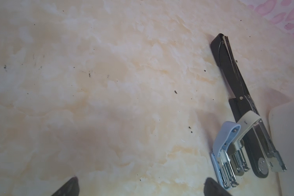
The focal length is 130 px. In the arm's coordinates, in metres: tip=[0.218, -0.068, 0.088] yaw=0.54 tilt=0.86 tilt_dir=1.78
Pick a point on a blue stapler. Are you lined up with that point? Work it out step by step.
Blue stapler: at (225, 135)
Going straight down, the gripper lands at: (115, 173)
Gap right in the picture ≈ 0.149 m
Gap up in the picture ≈ 0.046 m
Picture right, in the arm's axes = (cos(yaw), sin(yaw)) = (cos(0.54), sin(0.54)) = (0.858, 0.514)
Picture up, in the arm's axes = (-sin(yaw), cos(yaw)) = (-0.514, 0.858)
Move = gap right × picture right + gap up × picture up = 0.149 × (0.858, 0.514) + 0.046 × (-0.514, 0.858) = (0.104, 0.116) m
New position = tip + move = (0.218, -0.068) + (0.104, 0.116) = (0.322, 0.048) m
Length of the move = √(0.104² + 0.116²) = 0.156 m
Lined up (within 0.02 m)? 0.156 ≥ 0.02, so no
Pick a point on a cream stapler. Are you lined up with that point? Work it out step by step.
Cream stapler: at (248, 118)
Going straight down, the gripper lands at: (115, 173)
Gap right in the picture ≈ 0.178 m
Gap up in the picture ≈ 0.068 m
Picture right, in the arm's axes = (cos(yaw), sin(yaw)) = (cos(0.54), sin(0.54)) = (0.858, 0.514)
Picture up, in the arm's axes = (-sin(yaw), cos(yaw)) = (-0.514, 0.858)
Move = gap right × picture right + gap up × picture up = 0.178 × (0.858, 0.514) + 0.068 × (-0.514, 0.858) = (0.118, 0.150) m
New position = tip + move = (0.218, -0.068) + (0.118, 0.150) = (0.336, 0.082) m
Length of the move = √(0.118² + 0.150²) = 0.191 m
Lined up (within 0.02 m)? 0.191 ≥ 0.02, so no
